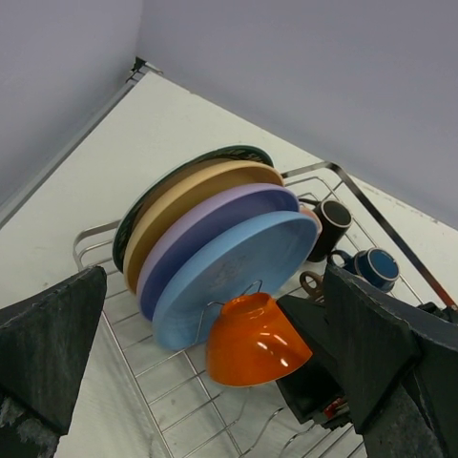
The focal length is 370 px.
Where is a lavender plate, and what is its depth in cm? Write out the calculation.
Position in the image: (235, 205)
Endpoints: (137, 289), (276, 185)
Size in the image = √((276 - 137)² + (289 - 185)²) = 174 px
Physical size ≈ 15.5 cm
Distance from the camera = focal length × physical size / size in the image = 370 × 15.5 / 174 = 33.0 cm
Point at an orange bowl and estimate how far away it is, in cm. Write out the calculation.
Position in the image: (254, 345)
Endpoints: (221, 309), (272, 380)
Size in the image = √((272 - 221)² + (380 - 309)²) = 87 px
Physical size ≈ 8.5 cm
Distance from the camera = focal length × physical size / size in the image = 370 × 8.5 / 87 = 36.1 cm
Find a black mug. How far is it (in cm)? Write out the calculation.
Position in the image: (334, 215)
Endpoints: (328, 255), (334, 201)
Size in the image = √((334 - 328)² + (255 - 201)²) = 54 px
Physical size ≈ 7.8 cm
Distance from the camera = focal length × physical size / size in the image = 370 × 7.8 / 54 = 53.4 cm
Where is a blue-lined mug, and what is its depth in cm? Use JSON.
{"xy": [372, 264], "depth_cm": 47.3}
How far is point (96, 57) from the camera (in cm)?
57.5
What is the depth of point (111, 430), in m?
0.360
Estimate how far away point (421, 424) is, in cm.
7.6
